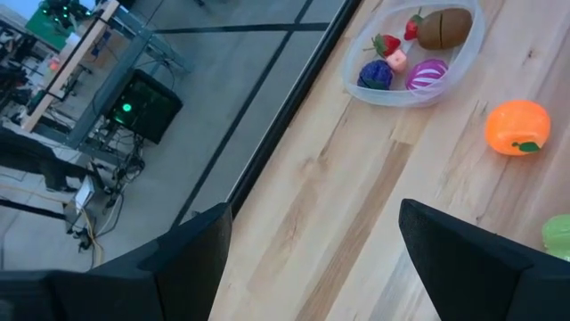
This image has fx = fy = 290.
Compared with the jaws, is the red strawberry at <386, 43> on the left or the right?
right
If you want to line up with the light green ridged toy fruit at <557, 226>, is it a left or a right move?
right
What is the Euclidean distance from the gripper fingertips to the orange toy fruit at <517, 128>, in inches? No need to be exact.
~11in
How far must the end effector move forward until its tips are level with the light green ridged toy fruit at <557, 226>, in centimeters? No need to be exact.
~11cm
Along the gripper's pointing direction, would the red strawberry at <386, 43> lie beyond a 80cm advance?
no
